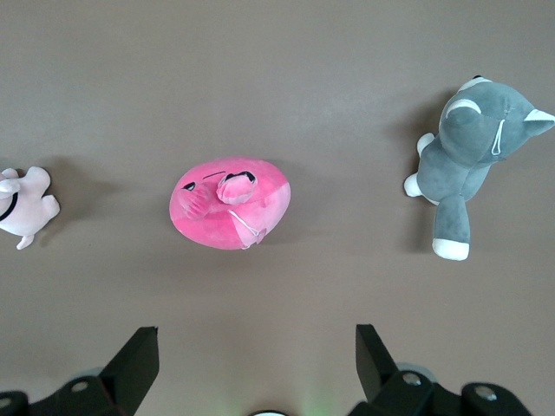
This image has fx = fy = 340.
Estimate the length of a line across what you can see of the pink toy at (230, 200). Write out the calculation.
True size ≈ 14.0 cm
Edges: (230, 157), (230, 249)
Apparent size = 249 - 157 = 92 px
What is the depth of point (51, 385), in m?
0.689
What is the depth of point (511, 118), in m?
0.431
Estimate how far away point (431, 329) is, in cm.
65.0
